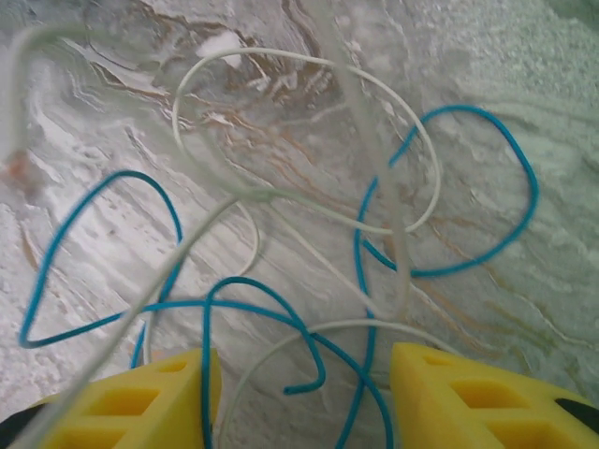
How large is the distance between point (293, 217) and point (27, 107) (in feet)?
0.428

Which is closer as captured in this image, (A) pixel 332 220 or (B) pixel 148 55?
(A) pixel 332 220

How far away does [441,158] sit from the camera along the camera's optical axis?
13.1 cm

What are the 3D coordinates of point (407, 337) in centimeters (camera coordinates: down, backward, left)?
(3.4, -11.1, -3.3)

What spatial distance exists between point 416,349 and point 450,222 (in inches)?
2.08

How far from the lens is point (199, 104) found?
0.150 metres

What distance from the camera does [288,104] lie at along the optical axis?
14.5 cm

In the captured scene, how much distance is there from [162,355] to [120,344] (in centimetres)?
1.5

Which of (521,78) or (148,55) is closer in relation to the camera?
(521,78)

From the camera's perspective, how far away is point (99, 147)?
0.147 meters

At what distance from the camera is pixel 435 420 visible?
6.5 cm

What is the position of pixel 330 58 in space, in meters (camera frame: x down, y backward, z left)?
(-0.069, -0.151, -0.012)

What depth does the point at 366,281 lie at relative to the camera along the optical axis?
118 mm

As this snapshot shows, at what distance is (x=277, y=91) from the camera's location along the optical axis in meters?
0.148

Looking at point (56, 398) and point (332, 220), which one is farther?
point (332, 220)

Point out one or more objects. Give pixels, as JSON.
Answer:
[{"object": "blue cable", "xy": [249, 280]}]

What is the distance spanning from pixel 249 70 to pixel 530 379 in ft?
0.467

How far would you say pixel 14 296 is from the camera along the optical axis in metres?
0.128
